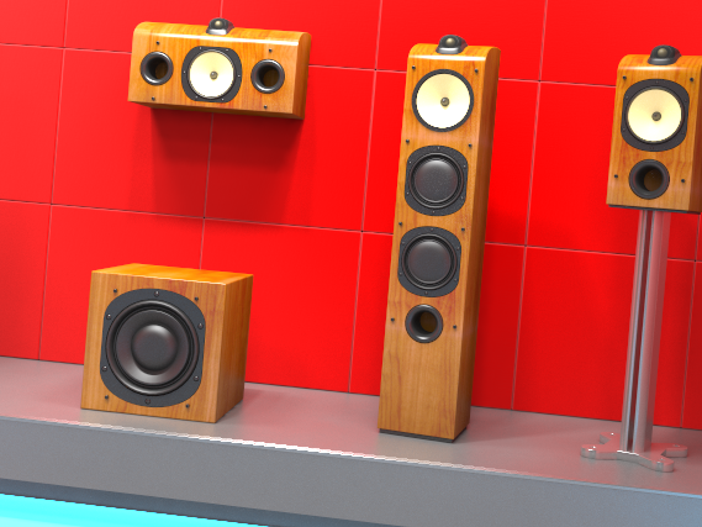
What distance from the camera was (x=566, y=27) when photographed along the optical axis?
10.7 feet

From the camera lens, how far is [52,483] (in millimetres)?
2697

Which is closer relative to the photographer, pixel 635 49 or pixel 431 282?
pixel 431 282

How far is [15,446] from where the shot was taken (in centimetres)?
270

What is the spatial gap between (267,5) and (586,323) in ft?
4.53

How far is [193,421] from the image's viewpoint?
283 centimetres

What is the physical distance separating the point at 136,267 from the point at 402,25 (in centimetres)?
109

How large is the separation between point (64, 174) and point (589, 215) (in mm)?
1643

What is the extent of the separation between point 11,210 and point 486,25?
1.61 m

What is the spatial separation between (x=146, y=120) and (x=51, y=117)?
0.31 metres

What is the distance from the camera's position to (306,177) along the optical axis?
3.38m

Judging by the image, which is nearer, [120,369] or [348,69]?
[120,369]

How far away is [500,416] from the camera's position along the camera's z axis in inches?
128

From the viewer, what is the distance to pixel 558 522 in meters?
2.57

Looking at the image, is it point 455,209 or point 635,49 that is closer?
point 455,209

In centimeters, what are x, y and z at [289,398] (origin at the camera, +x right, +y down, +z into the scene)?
(-18, 39, 325)

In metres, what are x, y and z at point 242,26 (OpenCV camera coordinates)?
(-0.34, -0.74, 3.38)

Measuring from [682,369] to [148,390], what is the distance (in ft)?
5.16

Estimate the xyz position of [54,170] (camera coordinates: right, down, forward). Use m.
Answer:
(-0.94, -0.30, 3.47)

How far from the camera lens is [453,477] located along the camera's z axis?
8.48ft

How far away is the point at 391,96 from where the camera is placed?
334 centimetres
